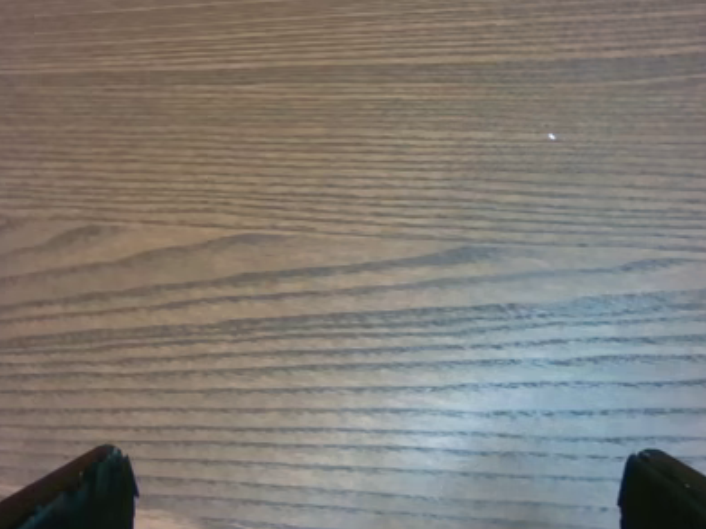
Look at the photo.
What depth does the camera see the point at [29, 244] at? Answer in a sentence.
It's about 0.294m away.

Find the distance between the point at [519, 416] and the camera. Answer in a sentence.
The camera is 0.214m from the point at [519, 416].

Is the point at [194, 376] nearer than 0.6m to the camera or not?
yes

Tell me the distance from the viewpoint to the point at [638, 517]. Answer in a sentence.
Its depth is about 0.087m.

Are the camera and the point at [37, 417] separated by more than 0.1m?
yes

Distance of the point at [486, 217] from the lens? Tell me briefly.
Looks like 0.245m.

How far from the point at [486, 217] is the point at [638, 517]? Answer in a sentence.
That's roughly 0.169m.

